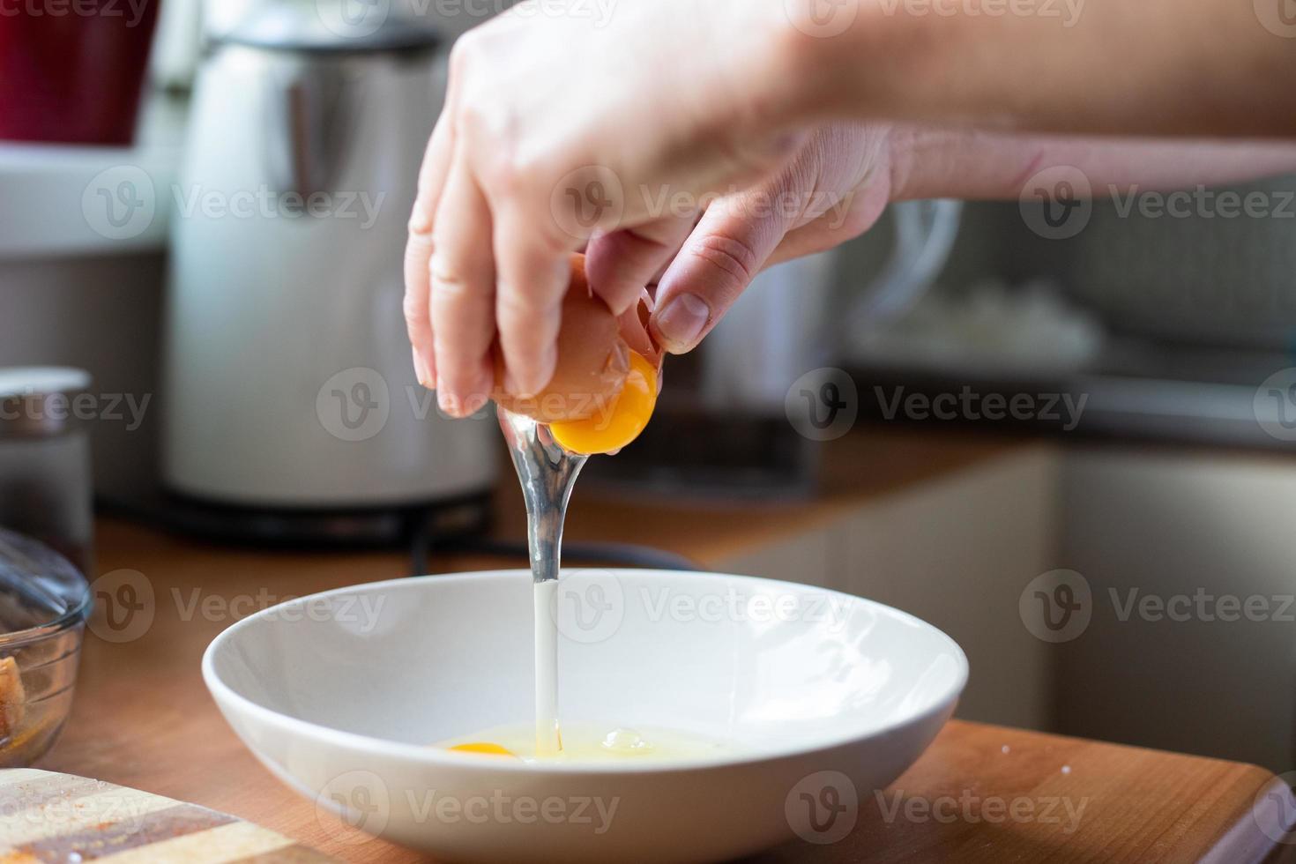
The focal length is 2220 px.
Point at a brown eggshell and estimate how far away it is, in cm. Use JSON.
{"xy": [577, 361], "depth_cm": 64.7}
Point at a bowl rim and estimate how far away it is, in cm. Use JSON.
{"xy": [554, 770], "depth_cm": 56.5}
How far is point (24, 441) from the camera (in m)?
0.930
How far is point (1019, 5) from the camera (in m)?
0.551
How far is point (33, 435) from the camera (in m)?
0.930
